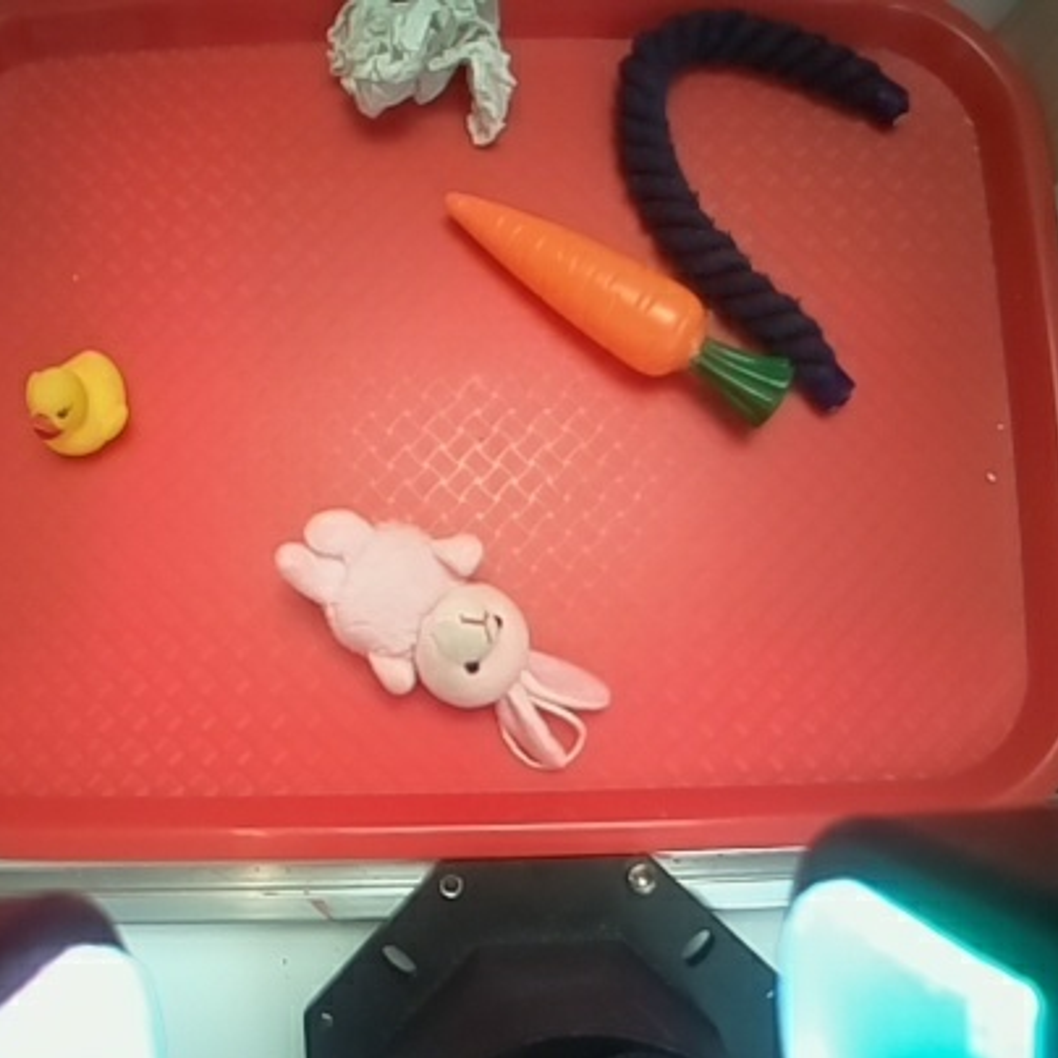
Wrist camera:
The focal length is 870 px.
Does the duck fit in 6.9 centimeters of space side to side? Answer yes or no. Answer: Yes
